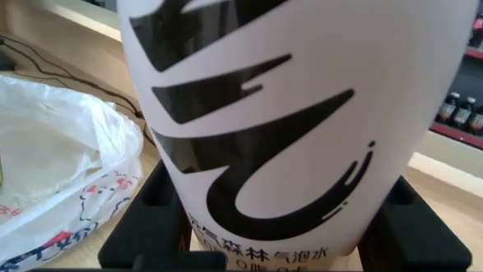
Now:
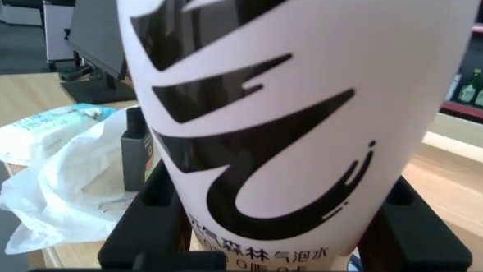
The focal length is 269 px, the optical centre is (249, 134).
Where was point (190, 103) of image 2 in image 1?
on the gripper
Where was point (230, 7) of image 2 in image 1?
moved
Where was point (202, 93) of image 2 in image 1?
on the gripper
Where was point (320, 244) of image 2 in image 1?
on the gripper
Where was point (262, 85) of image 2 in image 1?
moved
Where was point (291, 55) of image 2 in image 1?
moved
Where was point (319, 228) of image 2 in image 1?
on the gripper
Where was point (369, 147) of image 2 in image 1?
on the gripper
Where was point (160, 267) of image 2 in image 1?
on the gripper
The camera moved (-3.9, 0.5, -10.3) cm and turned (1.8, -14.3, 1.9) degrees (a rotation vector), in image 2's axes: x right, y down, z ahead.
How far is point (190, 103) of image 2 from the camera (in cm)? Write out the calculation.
In image 1: it moves with the camera, so can't triangulate
Depth by eye ≈ 5.2 cm
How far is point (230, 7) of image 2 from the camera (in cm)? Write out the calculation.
In image 1: it moved, so can't triangulate
Depth by eye ≈ 4.1 cm
